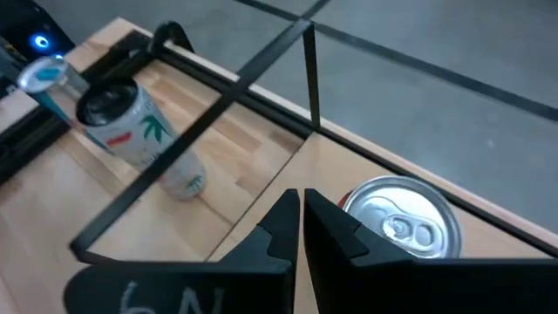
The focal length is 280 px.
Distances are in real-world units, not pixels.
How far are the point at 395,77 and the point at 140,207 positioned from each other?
144.0 cm

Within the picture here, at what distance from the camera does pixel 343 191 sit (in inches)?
10.71

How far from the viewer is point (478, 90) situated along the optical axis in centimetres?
134.1

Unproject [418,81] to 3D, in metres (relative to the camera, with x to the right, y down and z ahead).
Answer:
(0.707, -0.378, 1.429)

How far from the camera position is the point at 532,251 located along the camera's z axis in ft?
0.728

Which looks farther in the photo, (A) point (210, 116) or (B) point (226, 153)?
(B) point (226, 153)

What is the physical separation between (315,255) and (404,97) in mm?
1479

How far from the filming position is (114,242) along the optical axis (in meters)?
0.333

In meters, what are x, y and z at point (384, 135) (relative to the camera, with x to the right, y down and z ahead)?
(0.484, -0.094, 1.298)

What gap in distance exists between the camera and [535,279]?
1.42 inches

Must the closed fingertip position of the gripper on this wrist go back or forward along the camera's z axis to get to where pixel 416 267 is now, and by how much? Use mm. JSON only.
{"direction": "back", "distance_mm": 73}

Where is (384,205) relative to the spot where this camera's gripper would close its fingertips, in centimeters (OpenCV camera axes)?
(4.1, 0.5, 2.9)

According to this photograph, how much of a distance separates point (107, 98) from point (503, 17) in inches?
80.83

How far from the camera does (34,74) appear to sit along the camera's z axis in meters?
0.299

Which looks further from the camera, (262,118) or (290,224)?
(262,118)

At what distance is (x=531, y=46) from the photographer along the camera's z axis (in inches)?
56.17

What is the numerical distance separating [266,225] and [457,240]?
0.336 ft

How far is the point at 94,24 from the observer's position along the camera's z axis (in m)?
2.123

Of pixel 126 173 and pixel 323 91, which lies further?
pixel 323 91

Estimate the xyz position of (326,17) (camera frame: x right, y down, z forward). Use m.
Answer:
(0.308, -0.890, 1.808)

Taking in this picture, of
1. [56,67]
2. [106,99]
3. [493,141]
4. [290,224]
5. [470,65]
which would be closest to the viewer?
[290,224]

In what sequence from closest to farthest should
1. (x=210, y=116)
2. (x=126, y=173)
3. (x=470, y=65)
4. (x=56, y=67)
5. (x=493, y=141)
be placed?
(x=210, y=116) < (x=56, y=67) < (x=126, y=173) < (x=493, y=141) < (x=470, y=65)

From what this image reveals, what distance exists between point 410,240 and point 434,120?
4.446 feet

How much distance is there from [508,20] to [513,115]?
2.225 ft

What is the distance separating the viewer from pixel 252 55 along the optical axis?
67.60 inches

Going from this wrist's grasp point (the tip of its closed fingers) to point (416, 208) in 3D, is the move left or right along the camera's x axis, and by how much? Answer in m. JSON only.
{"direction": "right", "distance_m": 0.056}

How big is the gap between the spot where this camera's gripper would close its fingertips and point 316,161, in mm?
186
